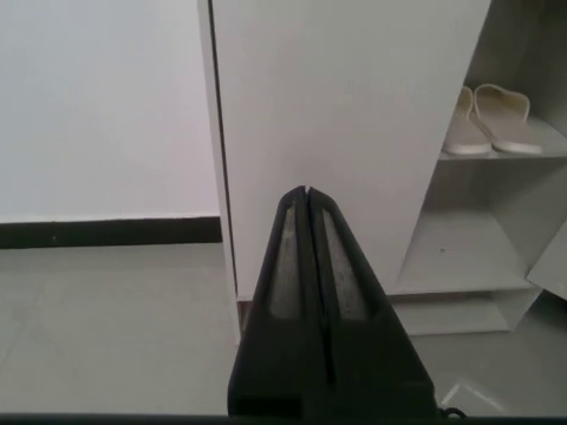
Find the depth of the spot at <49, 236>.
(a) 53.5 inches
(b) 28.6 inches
(b)
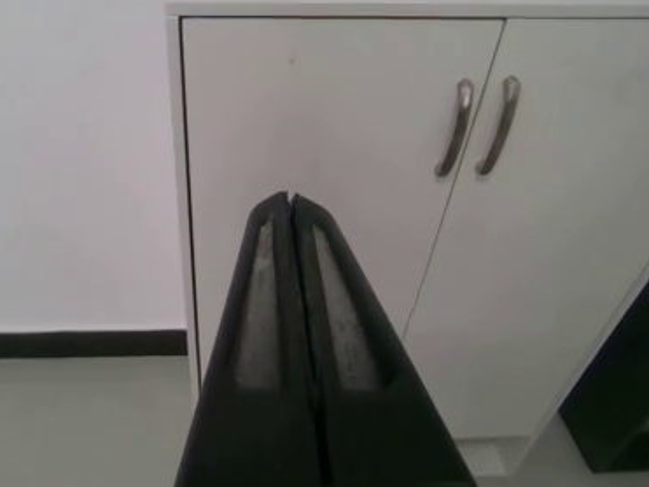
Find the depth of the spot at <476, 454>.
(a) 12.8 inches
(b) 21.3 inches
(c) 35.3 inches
(c)
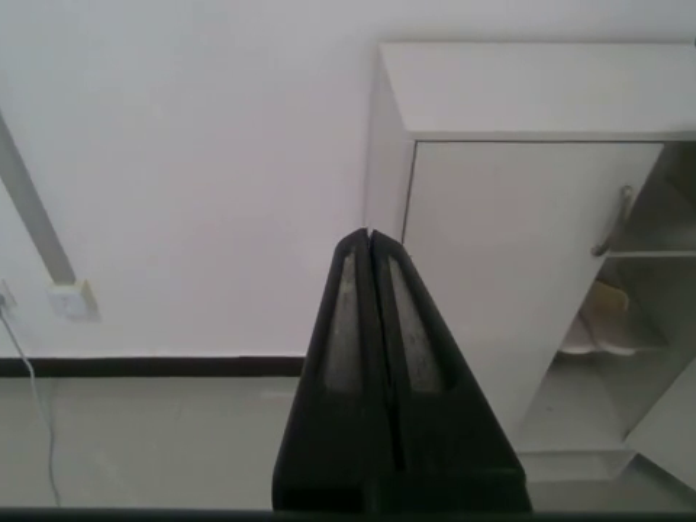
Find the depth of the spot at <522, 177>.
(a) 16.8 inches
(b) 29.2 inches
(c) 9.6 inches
(a)
